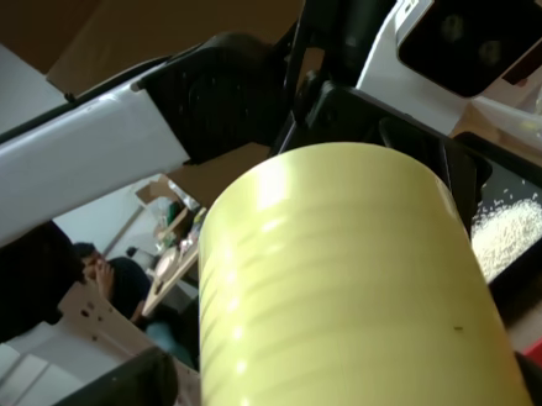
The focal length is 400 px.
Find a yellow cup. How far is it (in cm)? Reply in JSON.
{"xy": [356, 351], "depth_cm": 6.6}
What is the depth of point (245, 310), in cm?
7.6
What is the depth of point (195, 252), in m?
1.997
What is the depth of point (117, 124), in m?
0.239
